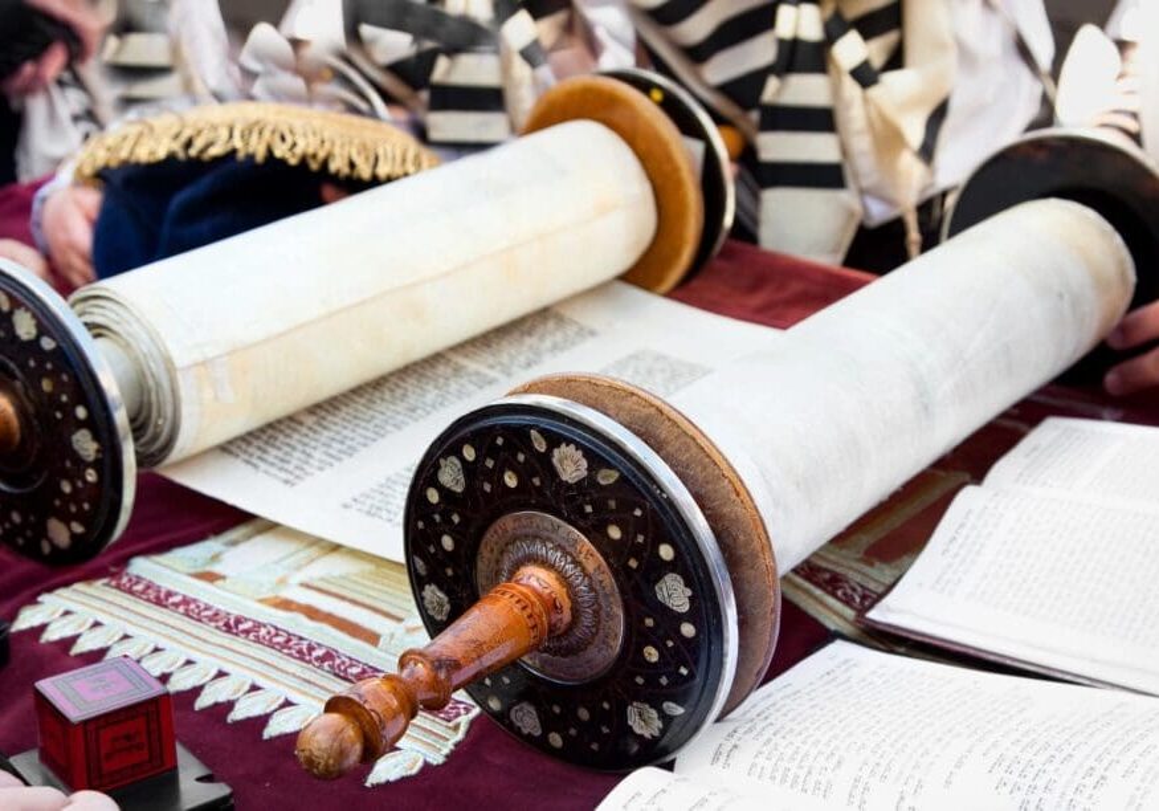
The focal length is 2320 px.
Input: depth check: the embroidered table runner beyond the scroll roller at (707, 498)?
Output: Yes
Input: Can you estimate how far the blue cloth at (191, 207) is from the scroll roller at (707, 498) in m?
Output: 0.73 m
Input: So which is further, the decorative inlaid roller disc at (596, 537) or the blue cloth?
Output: The blue cloth
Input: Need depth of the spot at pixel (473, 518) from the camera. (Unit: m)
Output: 1.24 m
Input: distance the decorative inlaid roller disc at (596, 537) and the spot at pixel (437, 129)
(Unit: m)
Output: 0.93 m
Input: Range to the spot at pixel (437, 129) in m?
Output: 2.05 m
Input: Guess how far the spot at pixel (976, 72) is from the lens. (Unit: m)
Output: 1.90 m
